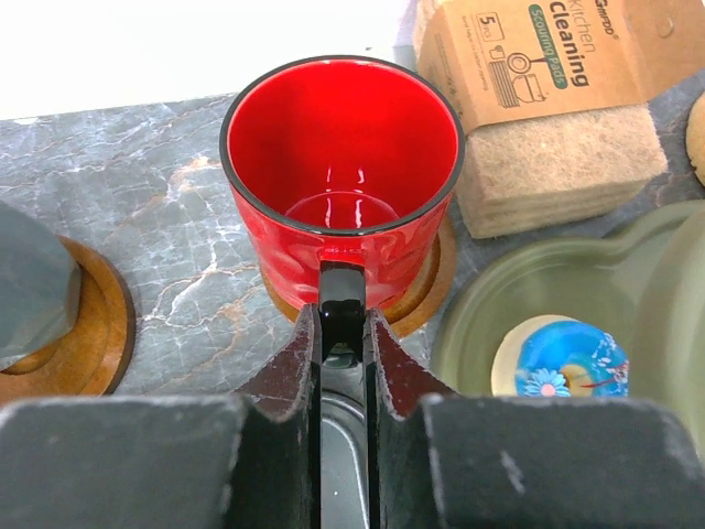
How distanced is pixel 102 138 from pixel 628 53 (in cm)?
30.3

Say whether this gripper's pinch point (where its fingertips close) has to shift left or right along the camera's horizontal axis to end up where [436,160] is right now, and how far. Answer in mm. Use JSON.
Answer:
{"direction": "right", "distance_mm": 36}

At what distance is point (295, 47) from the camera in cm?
27.5

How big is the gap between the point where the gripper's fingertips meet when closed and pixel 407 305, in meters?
0.090

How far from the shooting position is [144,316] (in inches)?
9.27

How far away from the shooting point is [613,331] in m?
0.243

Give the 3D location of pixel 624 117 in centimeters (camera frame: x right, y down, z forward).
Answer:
(14.4, -7.8, 22.5)

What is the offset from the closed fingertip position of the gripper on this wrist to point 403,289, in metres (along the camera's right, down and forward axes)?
(0.025, -0.007, 0.040)

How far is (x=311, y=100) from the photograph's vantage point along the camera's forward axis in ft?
0.581

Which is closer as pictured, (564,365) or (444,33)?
(564,365)

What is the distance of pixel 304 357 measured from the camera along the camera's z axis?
0.099 meters

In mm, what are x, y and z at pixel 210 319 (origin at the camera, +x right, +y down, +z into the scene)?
(-77, 29, 237)

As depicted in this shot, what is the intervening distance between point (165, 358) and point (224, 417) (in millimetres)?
220

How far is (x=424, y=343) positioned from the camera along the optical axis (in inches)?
9.44

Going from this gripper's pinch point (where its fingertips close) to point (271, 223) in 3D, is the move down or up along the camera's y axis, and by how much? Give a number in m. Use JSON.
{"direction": "up", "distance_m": 0.031}

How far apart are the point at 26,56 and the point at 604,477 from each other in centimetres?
32.7

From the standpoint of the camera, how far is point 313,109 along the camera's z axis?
18.0 cm

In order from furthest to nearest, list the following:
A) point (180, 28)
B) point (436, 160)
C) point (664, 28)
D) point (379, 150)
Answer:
point (180, 28) → point (664, 28) → point (379, 150) → point (436, 160)

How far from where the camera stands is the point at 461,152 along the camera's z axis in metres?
0.149

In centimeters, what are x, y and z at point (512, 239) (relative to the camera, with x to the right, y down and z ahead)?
(9.7, -1.6, 25.8)

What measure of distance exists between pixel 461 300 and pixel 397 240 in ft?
0.351

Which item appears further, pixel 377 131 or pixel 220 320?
pixel 220 320

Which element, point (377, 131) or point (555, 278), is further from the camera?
point (555, 278)

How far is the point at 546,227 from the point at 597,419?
0.252 meters

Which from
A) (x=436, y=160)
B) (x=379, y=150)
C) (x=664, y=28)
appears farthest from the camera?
(x=664, y=28)

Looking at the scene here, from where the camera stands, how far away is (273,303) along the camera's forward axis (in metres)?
0.240

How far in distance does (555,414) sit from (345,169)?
0.183 meters
